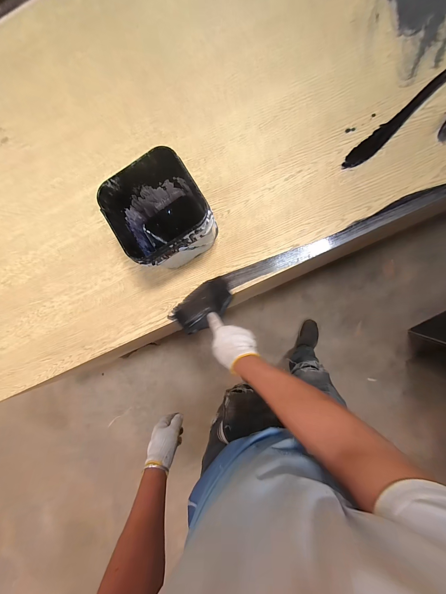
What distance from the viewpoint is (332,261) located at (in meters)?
1.222

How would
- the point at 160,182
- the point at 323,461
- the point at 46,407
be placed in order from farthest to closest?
the point at 46,407 > the point at 160,182 > the point at 323,461

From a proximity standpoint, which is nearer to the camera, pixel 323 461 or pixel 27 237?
pixel 323 461

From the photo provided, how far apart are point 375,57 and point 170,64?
0.582 m

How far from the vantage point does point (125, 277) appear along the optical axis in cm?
70.4

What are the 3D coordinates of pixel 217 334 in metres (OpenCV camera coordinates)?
(-0.012, 0.087, 0.539)

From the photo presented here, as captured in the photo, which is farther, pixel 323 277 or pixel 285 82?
pixel 323 277

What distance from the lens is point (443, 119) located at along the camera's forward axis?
0.596 meters

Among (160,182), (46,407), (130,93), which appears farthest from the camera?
(46,407)

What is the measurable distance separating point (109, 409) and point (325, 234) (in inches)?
58.03

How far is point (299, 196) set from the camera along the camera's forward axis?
643 mm

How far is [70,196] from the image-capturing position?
738mm

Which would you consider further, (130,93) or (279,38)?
(130,93)

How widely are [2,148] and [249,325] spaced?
1.169 m

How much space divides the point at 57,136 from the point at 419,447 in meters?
1.965

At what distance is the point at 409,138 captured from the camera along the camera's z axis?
1.995 feet

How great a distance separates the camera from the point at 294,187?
2.121ft

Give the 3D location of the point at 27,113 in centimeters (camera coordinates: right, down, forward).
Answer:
(-64.9, -61.1, 77.7)

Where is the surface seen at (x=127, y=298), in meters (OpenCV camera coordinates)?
(-0.286, 0.006, 0.703)

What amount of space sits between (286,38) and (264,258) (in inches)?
24.80

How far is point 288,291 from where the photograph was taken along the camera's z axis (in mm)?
1235

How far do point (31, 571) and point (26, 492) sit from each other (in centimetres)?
54.2

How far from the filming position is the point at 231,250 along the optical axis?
67.0 centimetres
